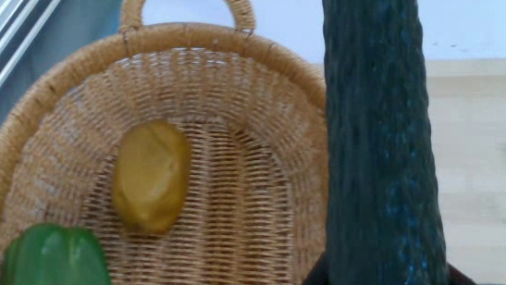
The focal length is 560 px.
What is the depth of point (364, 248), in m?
0.143
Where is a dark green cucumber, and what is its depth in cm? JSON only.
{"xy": [385, 230], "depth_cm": 14.2}
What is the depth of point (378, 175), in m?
0.147
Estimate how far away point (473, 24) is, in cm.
55.6
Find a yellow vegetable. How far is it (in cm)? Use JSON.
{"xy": [153, 170], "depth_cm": 40.4}
